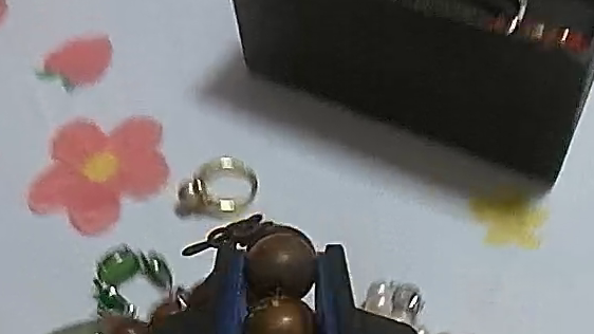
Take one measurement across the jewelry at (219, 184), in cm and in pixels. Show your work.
Real span ≈ 2.7 cm
Endpoints: (178, 187), (258, 183)
Apparent span = sqrt((258 - 178)^2 + (187 - 183)^2) = 80 px
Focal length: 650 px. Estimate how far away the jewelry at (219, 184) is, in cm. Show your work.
Distance from the camera = focal length * real span / apparent span = 650 * 2.7 / 80 = 21.9 cm
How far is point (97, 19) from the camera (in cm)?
30.3
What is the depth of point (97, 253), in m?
0.206
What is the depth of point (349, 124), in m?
0.236
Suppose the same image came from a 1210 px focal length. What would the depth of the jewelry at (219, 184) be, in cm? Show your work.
Distance from the camera = focal length * real span / apparent span = 1210 * 2.7 / 80 = 40.8 cm
